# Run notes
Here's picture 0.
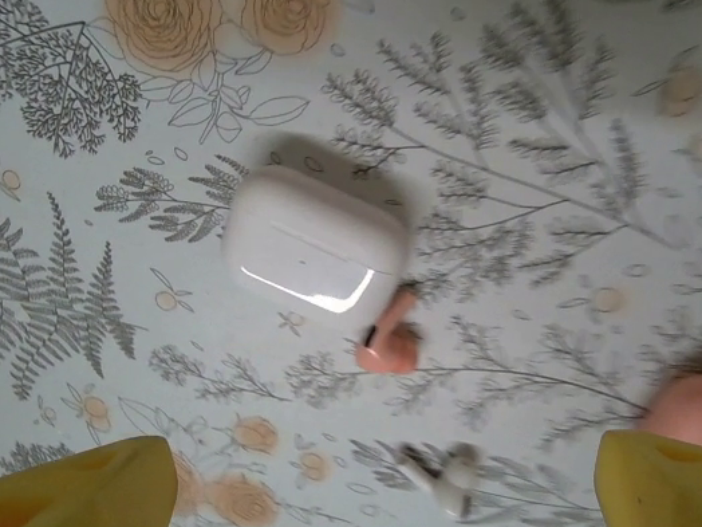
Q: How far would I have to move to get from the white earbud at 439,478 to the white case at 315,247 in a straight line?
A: about 10.9 centimetres
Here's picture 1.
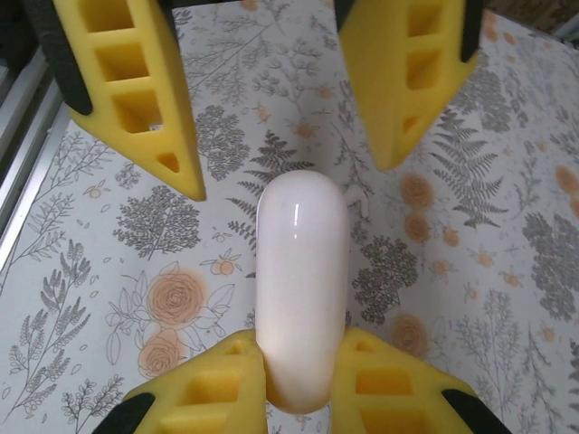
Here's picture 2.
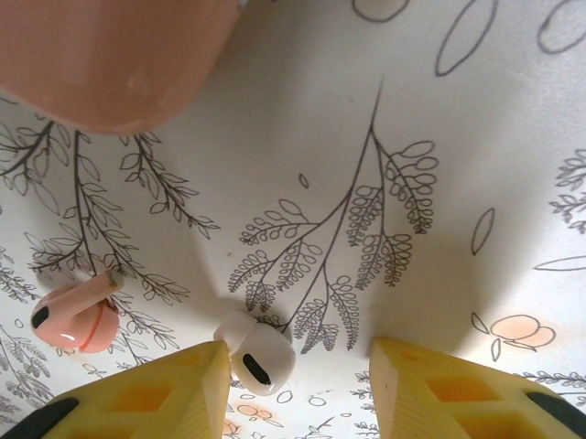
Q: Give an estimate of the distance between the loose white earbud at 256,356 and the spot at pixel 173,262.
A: about 3.1 centimetres
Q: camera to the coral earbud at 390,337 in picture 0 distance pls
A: about 18.1 centimetres
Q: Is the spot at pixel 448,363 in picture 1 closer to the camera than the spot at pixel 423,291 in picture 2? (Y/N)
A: N
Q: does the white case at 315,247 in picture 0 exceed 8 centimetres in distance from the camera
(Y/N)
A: Y
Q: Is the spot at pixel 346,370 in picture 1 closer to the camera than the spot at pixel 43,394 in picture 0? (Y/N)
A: Y
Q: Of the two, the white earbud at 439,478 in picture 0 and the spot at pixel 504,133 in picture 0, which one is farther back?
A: the white earbud at 439,478 in picture 0
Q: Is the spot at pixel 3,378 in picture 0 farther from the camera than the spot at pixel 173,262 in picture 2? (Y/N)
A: Y
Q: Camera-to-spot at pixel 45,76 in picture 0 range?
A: about 18.6 centimetres
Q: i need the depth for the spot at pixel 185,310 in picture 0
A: about 20.6 centimetres
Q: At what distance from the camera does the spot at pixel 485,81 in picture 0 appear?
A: about 15.6 centimetres
